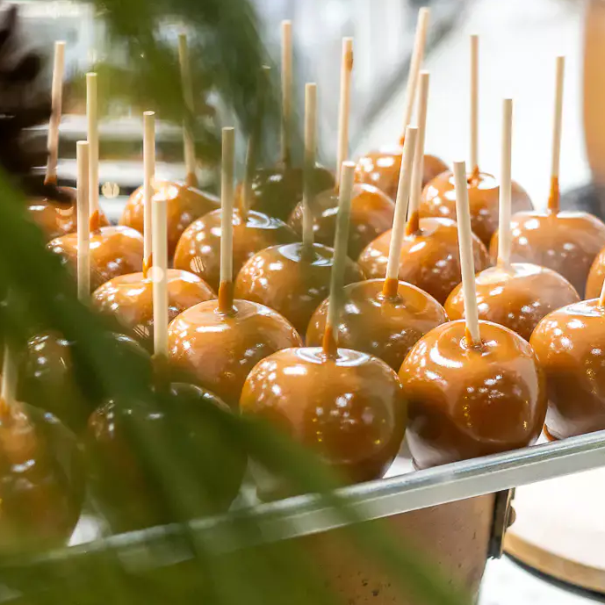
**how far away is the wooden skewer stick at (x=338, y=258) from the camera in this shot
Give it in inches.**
In camera coordinates, the wooden skewer stick at (x=338, y=258) has a depth of 36.8 inches.

